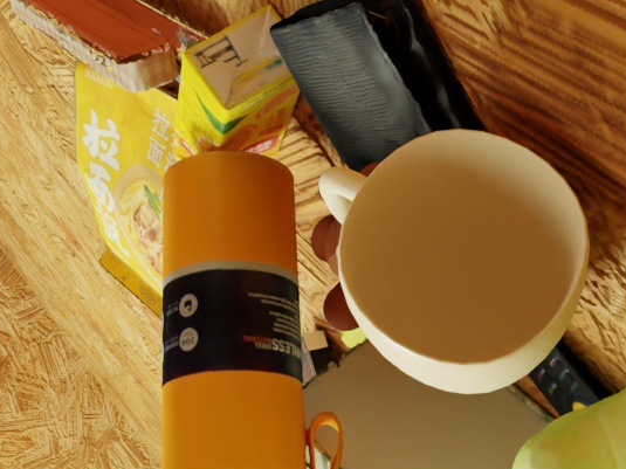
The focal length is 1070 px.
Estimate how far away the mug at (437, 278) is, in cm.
45.8
